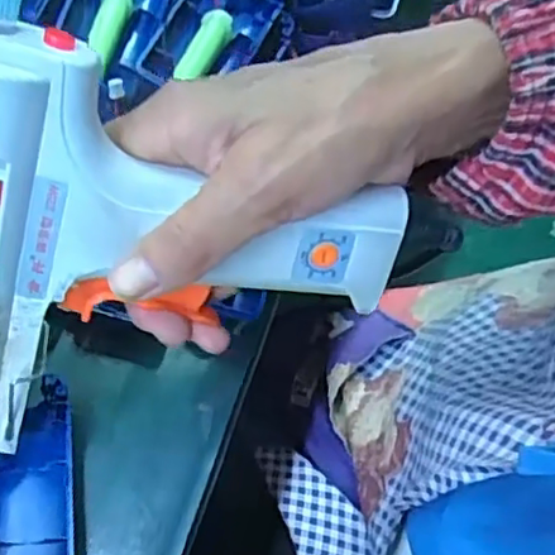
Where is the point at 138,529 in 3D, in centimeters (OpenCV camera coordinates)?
(-6.2, 11.2, 31.5)

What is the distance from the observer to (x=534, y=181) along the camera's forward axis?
278 mm

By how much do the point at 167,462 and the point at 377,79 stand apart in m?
0.187

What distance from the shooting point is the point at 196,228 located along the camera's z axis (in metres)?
0.232

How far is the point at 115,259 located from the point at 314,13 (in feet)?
0.738

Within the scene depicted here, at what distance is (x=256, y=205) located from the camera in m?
0.232

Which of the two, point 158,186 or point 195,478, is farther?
point 195,478

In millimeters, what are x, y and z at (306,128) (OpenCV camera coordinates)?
(8, -43, 232)

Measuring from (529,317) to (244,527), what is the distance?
0.737 feet

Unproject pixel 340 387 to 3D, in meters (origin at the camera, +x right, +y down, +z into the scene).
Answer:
(0.040, 0.072, 0.482)

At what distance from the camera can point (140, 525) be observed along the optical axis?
31.6 centimetres

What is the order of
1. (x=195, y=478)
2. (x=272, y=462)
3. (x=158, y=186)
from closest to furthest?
1. (x=158, y=186)
2. (x=195, y=478)
3. (x=272, y=462)

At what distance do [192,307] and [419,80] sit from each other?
10.7 centimetres

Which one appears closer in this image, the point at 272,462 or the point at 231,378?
the point at 231,378

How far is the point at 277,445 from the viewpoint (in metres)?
0.488

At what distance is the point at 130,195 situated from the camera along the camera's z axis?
0.241 metres

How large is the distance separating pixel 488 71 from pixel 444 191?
5.3 cm

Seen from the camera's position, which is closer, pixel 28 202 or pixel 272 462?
pixel 28 202

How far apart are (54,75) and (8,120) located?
18mm

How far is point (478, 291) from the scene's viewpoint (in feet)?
1.542

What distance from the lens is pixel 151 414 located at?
34.0 cm

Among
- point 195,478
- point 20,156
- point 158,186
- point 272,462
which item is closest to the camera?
point 20,156

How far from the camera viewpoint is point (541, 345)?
378mm
